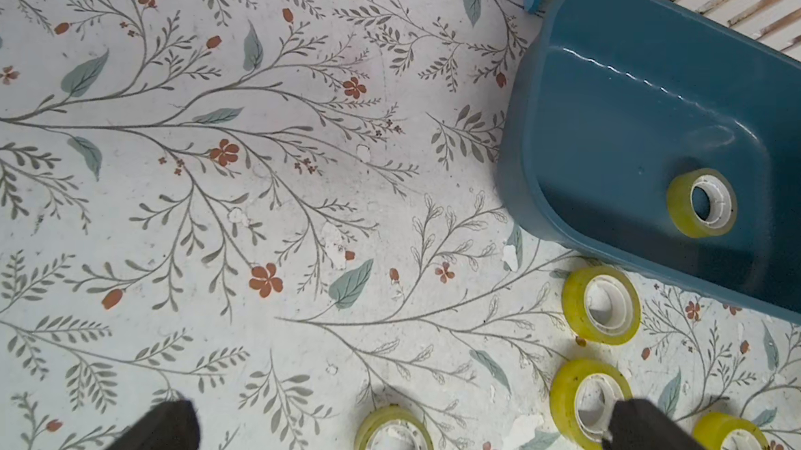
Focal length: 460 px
In the left-right direction, the dark teal storage box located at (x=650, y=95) is displaced from the claw by 18.4 cm to the right.
From the hand's current position, the roll located at (x=600, y=298) is to the right.
Ignoring sideways offset, the dark teal storage box is ahead of the fingertips along the gripper's pointing direction by 28.2 cm.
The approach depth from the fingertips to the roll located at (x=600, y=298) is about 17.8 cm.
